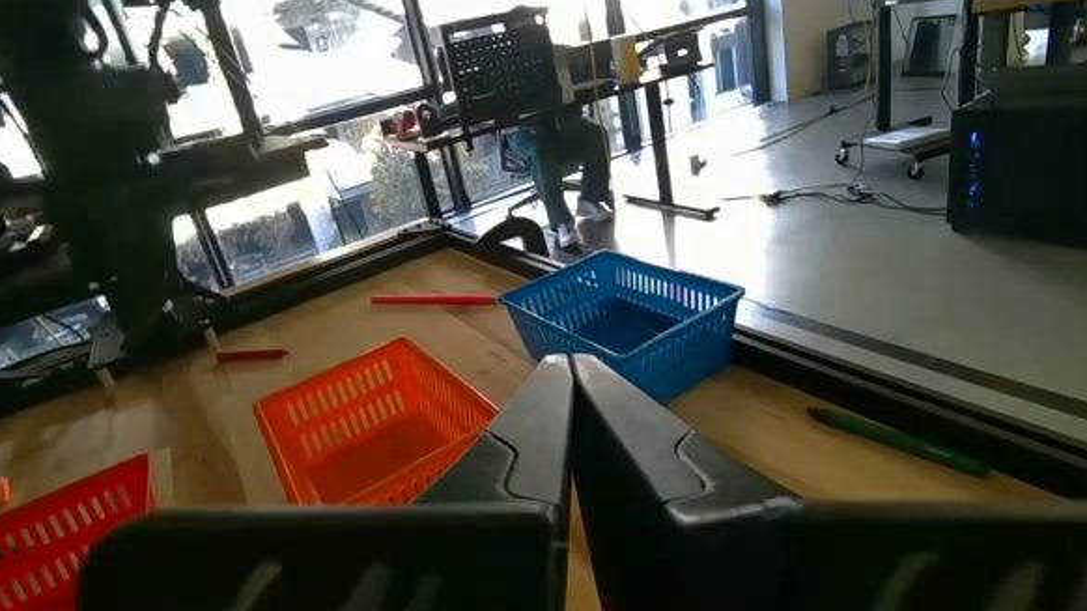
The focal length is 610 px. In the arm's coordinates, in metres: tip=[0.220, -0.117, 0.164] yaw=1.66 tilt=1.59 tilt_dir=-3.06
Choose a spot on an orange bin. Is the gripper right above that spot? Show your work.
Orange bin: at (370, 426)
Where the gripper would land: below the picture
Offset right in the picture ≈ -0.155 m
Offset up in the picture ≈ 0.277 m
Picture right, in the arm's axes = (cos(yaw), sin(yaw)) = (cos(1.66), sin(1.66)) = (-0.089, 0.996)
Picture up, in the arm's axes = (-sin(yaw), cos(yaw)) = (-0.996, -0.089)
Move = offset right × picture right + offset up × picture up = -0.155 × (-0.089, 0.996) + 0.277 × (-0.996, -0.089) = (-0.262, -0.179) m
New position = tip + move = (0.220, -0.117) + (-0.262, -0.179) = (-0.042, -0.296) m
Length of the move = √((-0.262)² + (-0.179)²) = 0.317 m
Lined up (within 0.02 m)? 0.317 ≥ 0.02, so no
